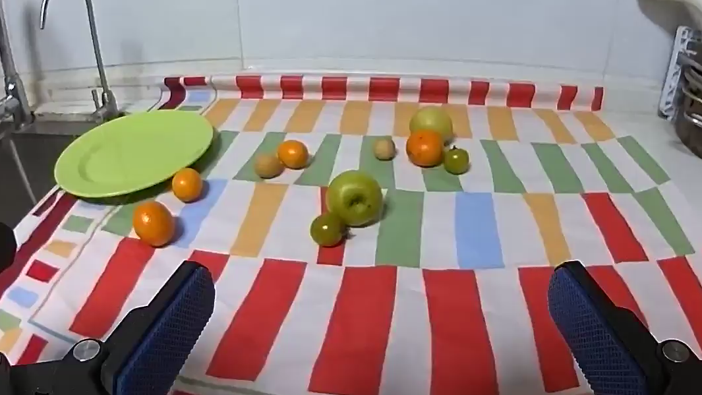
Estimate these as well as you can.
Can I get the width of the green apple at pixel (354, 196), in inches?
Approx. 1.9 inches.
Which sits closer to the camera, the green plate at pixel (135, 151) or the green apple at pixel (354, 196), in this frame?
The green apple.
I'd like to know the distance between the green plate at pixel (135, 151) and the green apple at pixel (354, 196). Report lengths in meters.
Approx. 0.318 meters.
